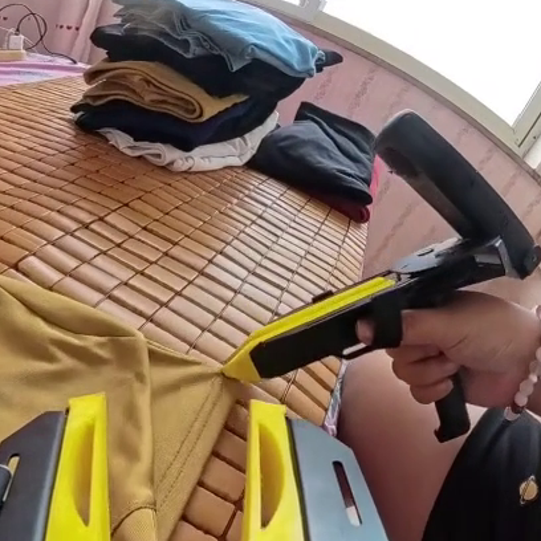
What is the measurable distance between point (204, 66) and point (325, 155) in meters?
0.305

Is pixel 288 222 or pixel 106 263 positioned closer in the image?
pixel 106 263

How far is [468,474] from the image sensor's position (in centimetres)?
23.2

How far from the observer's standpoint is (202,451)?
19.9 centimetres

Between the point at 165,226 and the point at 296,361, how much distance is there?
0.231 m

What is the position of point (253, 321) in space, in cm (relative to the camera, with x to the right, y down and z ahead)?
(-1.4, 4.4, 32.7)

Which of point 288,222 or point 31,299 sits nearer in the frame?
point 31,299

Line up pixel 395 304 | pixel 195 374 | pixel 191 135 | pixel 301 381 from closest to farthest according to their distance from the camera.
pixel 395 304
pixel 195 374
pixel 301 381
pixel 191 135

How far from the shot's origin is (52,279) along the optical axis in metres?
0.258

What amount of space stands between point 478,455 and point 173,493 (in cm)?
22.3

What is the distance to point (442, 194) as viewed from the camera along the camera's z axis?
0.217 meters

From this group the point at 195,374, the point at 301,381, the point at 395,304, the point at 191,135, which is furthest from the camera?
the point at 191,135

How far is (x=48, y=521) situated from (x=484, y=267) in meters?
0.226

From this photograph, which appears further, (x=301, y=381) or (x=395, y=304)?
(x=301, y=381)

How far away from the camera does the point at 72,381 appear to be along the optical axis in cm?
19.7

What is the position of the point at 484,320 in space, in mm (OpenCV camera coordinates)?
(125, 20, 203)

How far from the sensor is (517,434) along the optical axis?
0.237m

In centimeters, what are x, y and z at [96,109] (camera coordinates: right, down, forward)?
(-25.2, -27.0, 54.0)

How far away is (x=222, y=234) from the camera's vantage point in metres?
0.429

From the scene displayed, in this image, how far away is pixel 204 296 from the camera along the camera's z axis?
0.324 m

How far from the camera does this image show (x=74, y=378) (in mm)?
199

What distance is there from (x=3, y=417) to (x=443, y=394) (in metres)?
0.268

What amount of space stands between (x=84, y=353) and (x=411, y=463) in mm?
264
